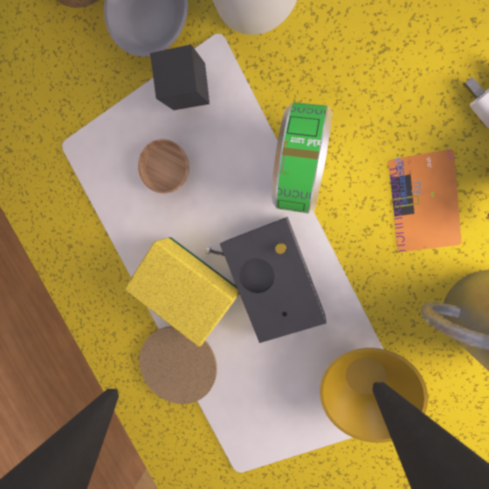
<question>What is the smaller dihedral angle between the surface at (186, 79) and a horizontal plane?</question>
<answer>0 degrees</answer>
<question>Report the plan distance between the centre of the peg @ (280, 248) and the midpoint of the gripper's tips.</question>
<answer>37 mm</answer>
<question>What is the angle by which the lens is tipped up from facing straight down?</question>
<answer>14 degrees</answer>
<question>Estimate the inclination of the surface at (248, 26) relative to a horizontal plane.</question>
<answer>90 degrees</answer>
